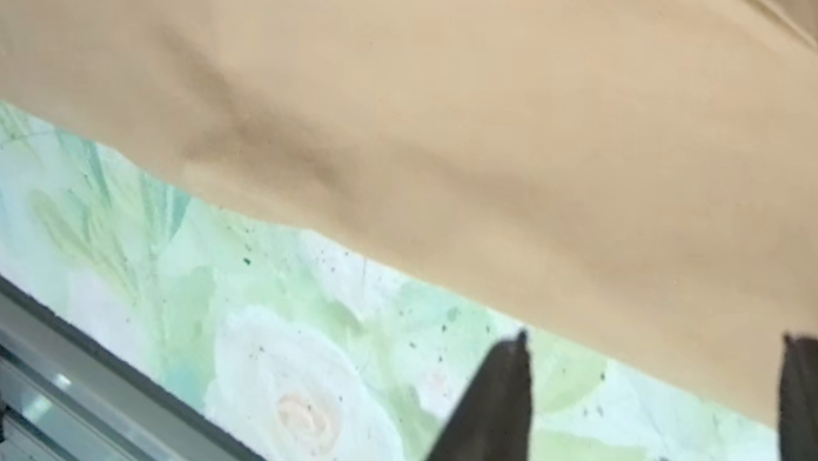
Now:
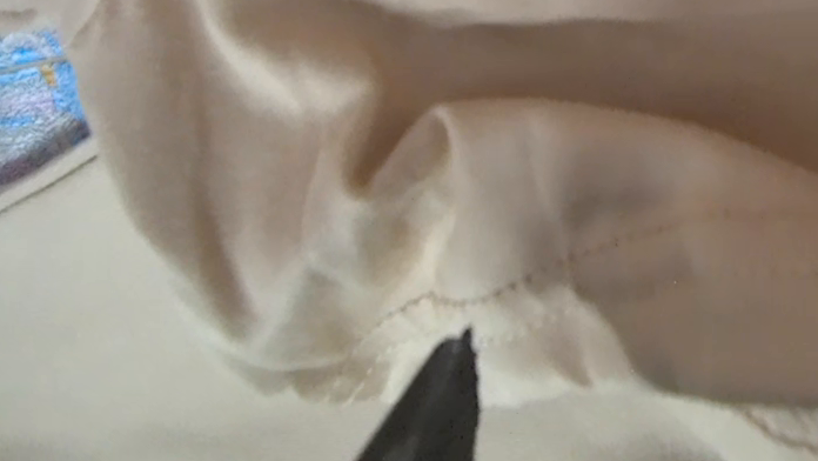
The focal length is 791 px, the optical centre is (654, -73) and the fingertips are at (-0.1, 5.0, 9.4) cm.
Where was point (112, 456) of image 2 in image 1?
[369, 155]
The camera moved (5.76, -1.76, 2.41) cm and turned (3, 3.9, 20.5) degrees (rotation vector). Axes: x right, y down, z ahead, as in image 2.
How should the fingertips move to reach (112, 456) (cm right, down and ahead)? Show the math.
Same point in image 1: (369, 155)
Lens distortion: small
Without the rotation = (369, 155) rotated by (-3, -3.9, -20.5) degrees = (412, 305)
Shift in x = 412 - 112 = 300 px
Pixels from centre = 412 - 654 = -242 px
Depth = (focal length × move right - pixels from centre × move ahead) / shift = (791 × 5.76 - (-242) × 2.41) / 300 = (4556.16 - (-583.22)) / 300 = 5139.38 / 300 = 17.1 cm
Right of the camera ≈ -11.7 cm
Down from the camera ≈ 10.7 cm
Offset = (right, down, depth) - fingertips = (-11.7, 10.7, 17.1) - (-0.1, 5.0, 9.4) = (-11.6, 5.7, 7.7) cm
If I closed now, would that point be between the fingertips? no
